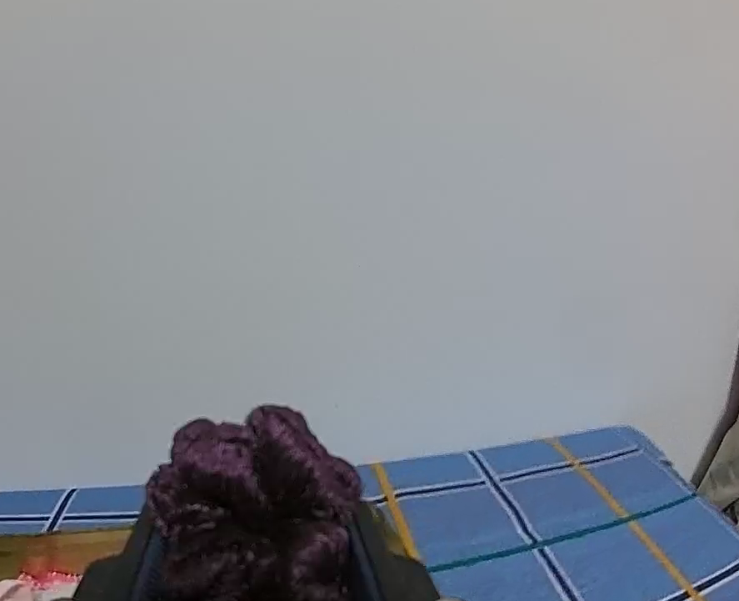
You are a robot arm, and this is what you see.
distance from camera to the surface at column 493, row 488 - 343 mm.
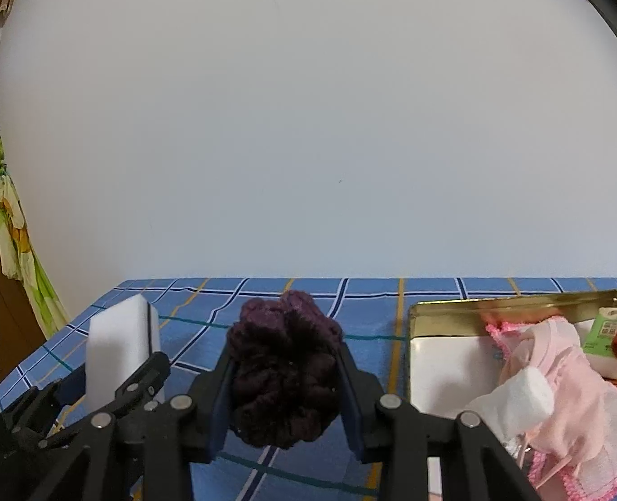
distance from camera to the surface at column 85, row 253 - 597 mm.
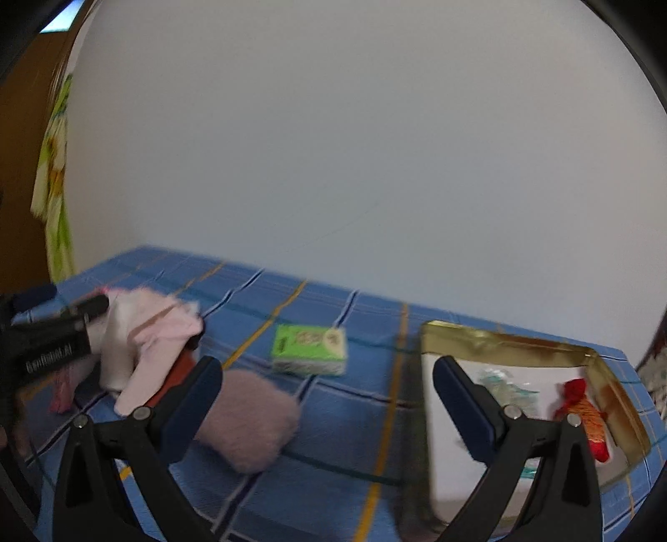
distance from camera to the surface at column 500, row 435 - 53 mm.
